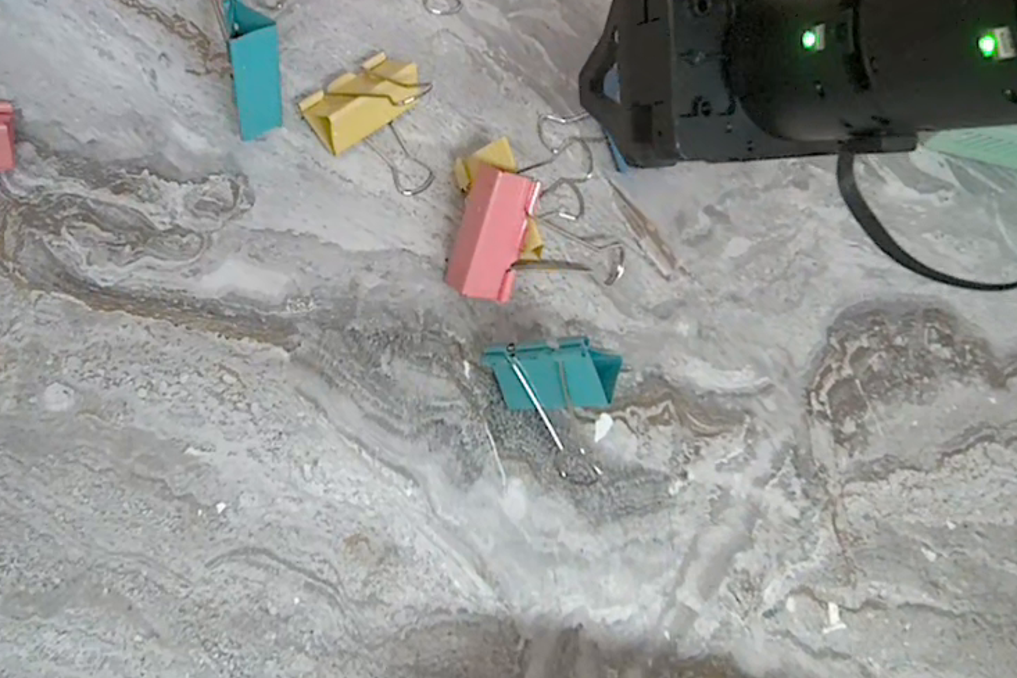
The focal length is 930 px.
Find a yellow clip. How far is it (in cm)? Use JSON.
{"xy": [369, 99], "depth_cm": 40.3}
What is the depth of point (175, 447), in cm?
34.3
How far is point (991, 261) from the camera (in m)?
0.477
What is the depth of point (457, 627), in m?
0.344
